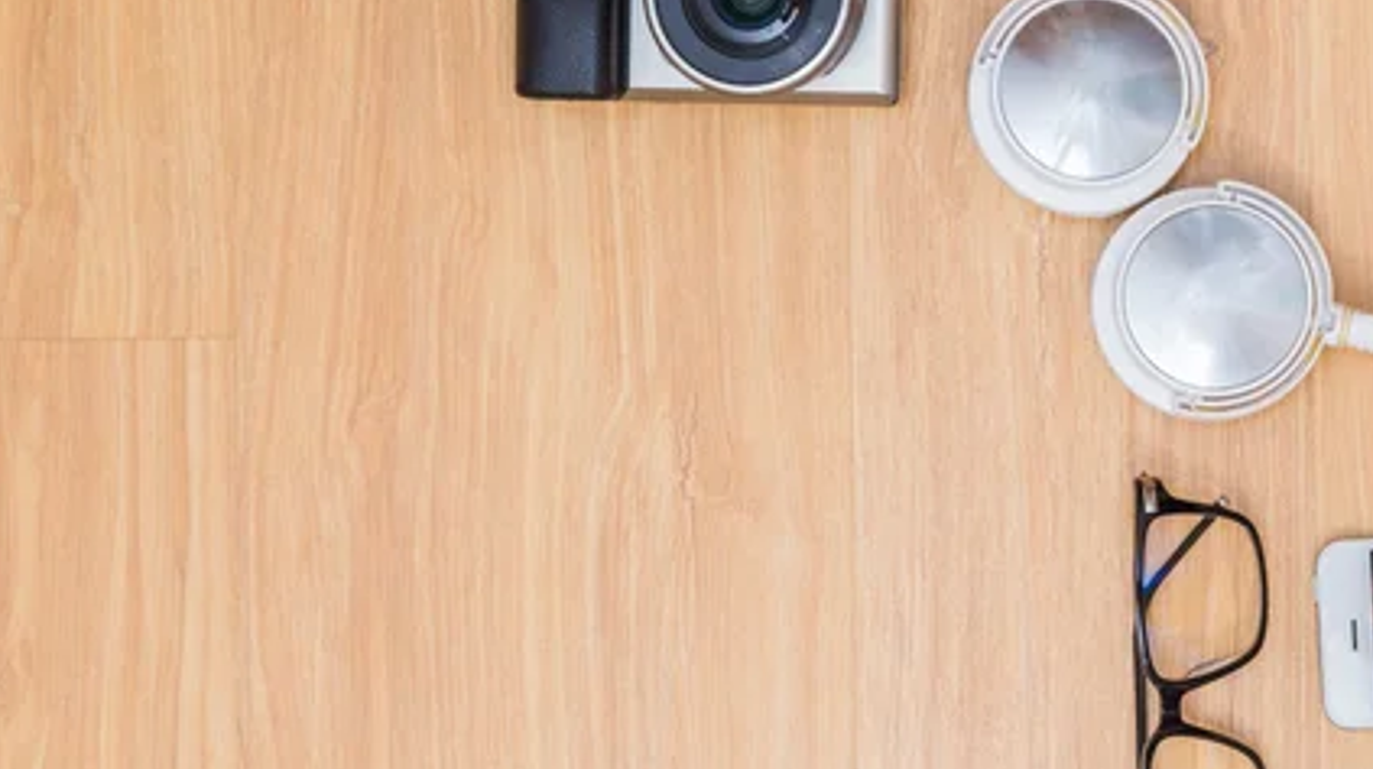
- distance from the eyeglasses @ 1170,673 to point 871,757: 10 cm.
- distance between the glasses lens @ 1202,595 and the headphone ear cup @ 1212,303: 9 cm.
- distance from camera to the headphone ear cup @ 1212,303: 93 cm.
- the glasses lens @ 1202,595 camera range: 95 cm.
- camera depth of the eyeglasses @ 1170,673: 95 cm.
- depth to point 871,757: 96 cm.
